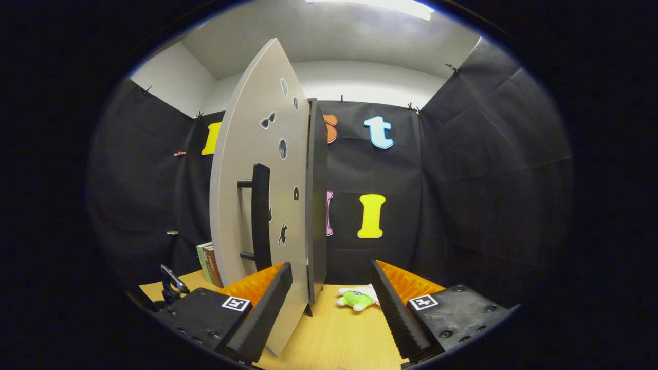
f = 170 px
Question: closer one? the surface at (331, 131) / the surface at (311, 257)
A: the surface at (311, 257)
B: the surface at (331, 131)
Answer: A

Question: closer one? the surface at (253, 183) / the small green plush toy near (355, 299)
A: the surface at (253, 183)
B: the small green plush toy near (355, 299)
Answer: A

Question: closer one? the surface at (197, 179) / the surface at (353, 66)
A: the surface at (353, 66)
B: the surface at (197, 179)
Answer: B

